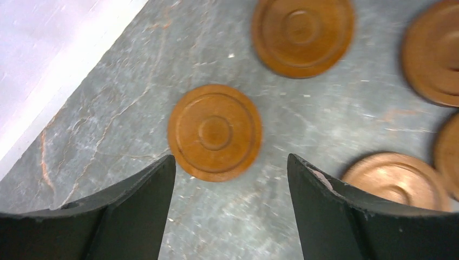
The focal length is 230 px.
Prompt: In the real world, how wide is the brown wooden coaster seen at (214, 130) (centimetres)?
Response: Approximately 10.8 cm

